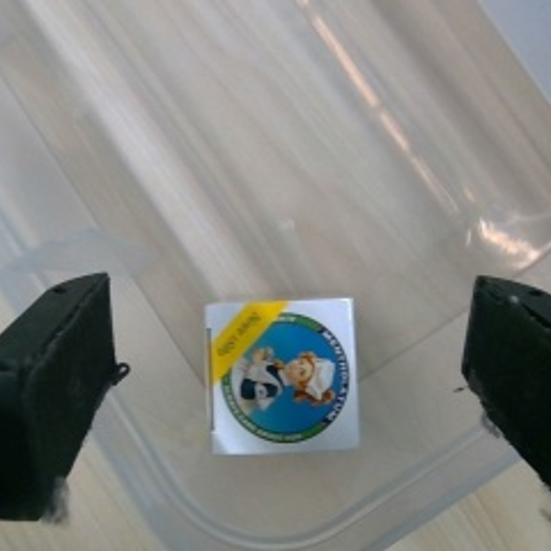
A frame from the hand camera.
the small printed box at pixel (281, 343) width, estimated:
4 centimeters
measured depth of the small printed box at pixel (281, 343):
15 centimeters
